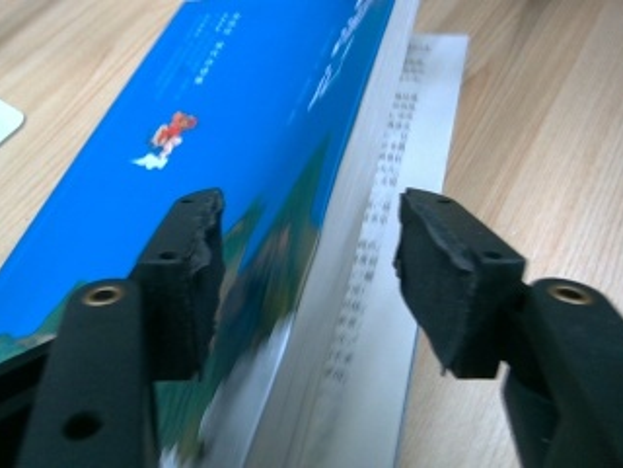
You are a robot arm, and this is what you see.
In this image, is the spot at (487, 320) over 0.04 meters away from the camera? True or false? True
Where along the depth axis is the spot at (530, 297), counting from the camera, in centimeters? Roughly 7.5 centimeters
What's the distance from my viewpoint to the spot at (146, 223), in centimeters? Roughly 15.9 centimeters
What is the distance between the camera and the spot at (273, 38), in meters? Roughly 0.206 meters
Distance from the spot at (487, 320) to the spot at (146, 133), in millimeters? Roughly 165 millimeters
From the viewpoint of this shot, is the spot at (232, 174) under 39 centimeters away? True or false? True
